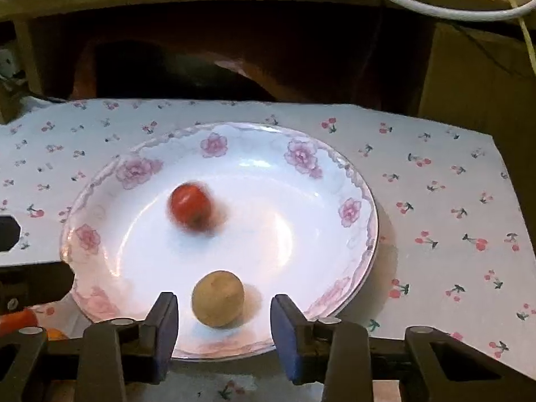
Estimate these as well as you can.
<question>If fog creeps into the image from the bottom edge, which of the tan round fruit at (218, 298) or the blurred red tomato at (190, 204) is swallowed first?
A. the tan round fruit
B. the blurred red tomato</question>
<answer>A. the tan round fruit</answer>
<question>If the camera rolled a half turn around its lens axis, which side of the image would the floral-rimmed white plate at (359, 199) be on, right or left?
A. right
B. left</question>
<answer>B. left</answer>
